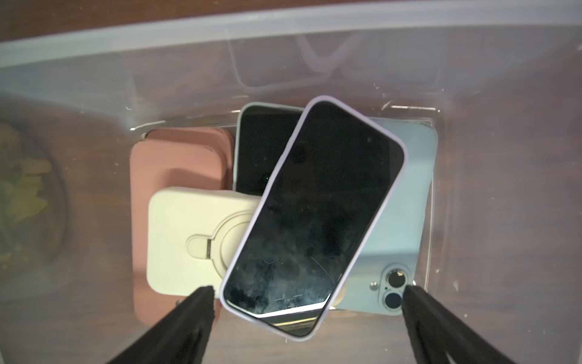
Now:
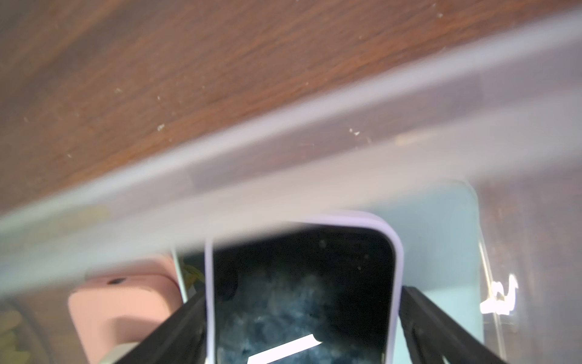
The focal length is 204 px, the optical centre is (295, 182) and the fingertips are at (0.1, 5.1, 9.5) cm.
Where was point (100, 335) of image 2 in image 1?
[153, 181]
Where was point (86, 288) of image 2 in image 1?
[153, 139]
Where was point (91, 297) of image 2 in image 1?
[156, 148]
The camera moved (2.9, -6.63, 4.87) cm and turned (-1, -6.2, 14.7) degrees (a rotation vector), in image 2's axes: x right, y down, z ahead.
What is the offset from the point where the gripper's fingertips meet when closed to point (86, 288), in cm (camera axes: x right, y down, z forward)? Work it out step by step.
Match in image 1: (153, 139)
Lens distortion: small, but non-square pixels can throw off triangulation
Depth ≈ 12.5 cm
Right of the camera ≈ -12.8 cm
Down from the camera ≈ 6.1 cm
From the fingertips = (right, down, depth) − fingertips = (-12.8, 6.1, 12.5) − (0.1, 5.1, 9.5) = (-12.9, 1.0, 3.0) cm
Between the fingers? no
